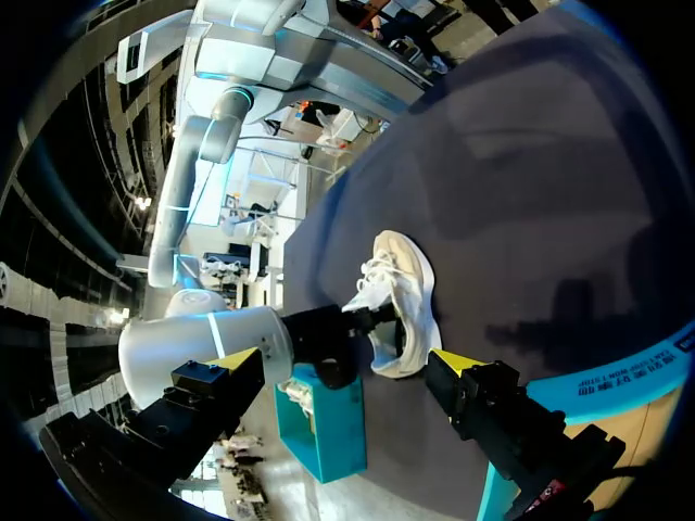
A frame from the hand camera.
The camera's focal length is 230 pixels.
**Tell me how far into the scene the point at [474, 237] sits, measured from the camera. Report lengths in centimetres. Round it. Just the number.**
34

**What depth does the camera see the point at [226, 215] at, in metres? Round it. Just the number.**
3.68

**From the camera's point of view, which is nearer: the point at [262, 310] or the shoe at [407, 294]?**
point at [262, 310]

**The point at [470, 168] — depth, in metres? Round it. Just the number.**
0.34

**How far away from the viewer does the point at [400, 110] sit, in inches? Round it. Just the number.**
30

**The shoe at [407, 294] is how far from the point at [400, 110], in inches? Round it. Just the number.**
31

